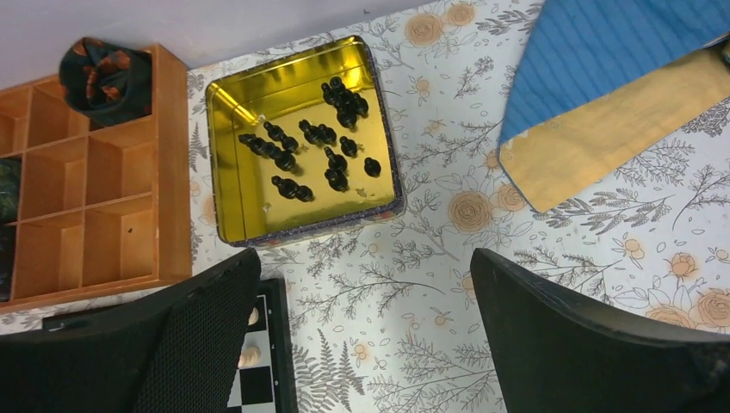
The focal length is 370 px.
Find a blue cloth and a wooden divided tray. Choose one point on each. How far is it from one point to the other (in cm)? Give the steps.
Blue cloth: at (602, 40), depth: about 32.4 cm
Wooden divided tray: at (102, 243), depth: about 39.6 cm
Gap in the image plane: about 52.4 cm
Depth gap = 39.6 - 32.4 = 7.2 cm
Distance = sqrt(gap in the image plane^2 + depth gap^2) = sqrt(52.4^2 + 7.2^2) = 52.9 cm
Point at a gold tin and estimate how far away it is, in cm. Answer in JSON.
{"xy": [272, 94], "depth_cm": 39.1}
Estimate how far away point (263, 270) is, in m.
0.378
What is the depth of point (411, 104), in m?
0.380
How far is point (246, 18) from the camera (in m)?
0.394
